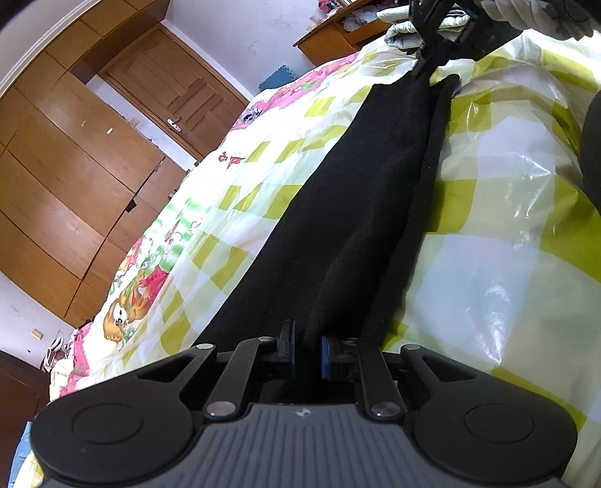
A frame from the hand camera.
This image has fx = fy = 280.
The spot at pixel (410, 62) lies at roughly 34.6 cm from the camera.
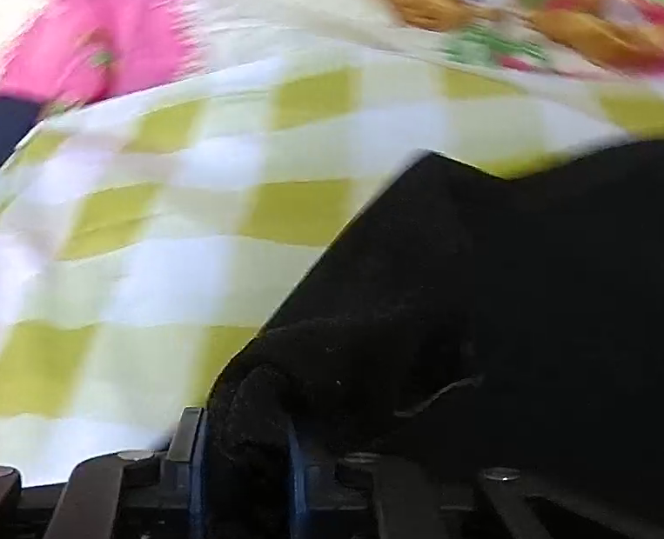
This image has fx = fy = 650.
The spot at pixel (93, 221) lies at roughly 35.7 cm from the camera.
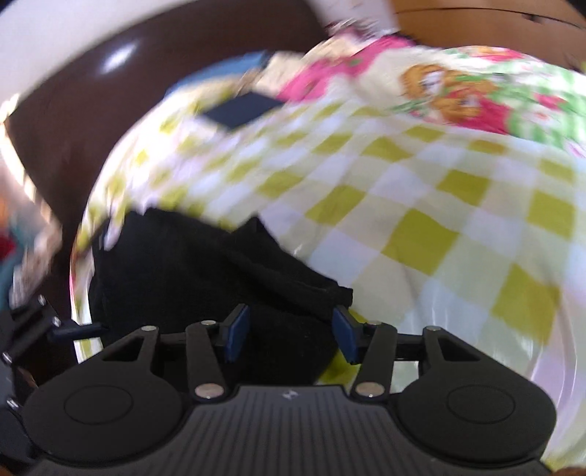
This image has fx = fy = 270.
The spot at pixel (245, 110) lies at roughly 70.3 cm from the camera.
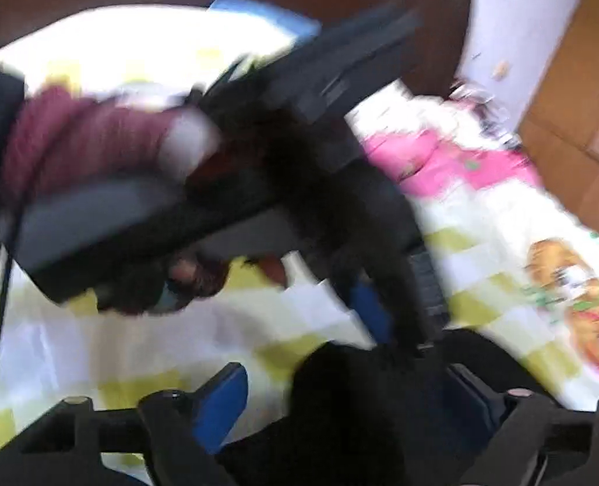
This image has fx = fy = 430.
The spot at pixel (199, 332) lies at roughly 28.4 cm from the camera.
